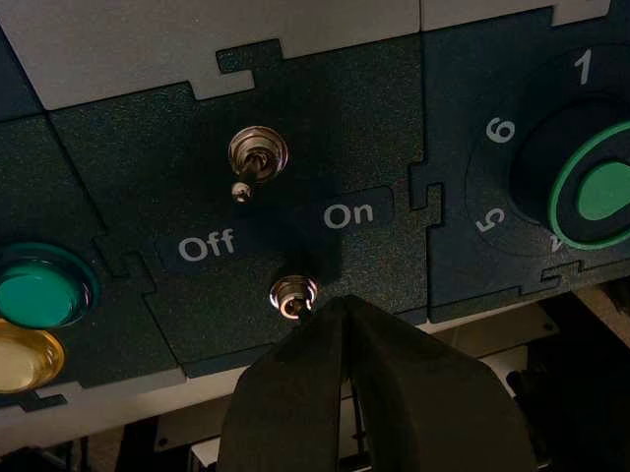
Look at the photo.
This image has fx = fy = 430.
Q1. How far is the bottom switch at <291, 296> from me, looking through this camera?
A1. 5.7 inches

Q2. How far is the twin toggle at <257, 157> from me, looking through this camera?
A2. 4.7 inches

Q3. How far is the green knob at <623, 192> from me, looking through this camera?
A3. 4.9 inches

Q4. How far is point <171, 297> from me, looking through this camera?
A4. 5.7 inches

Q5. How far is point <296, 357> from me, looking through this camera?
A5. 3.6 inches

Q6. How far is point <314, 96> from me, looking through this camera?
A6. 4.6 inches

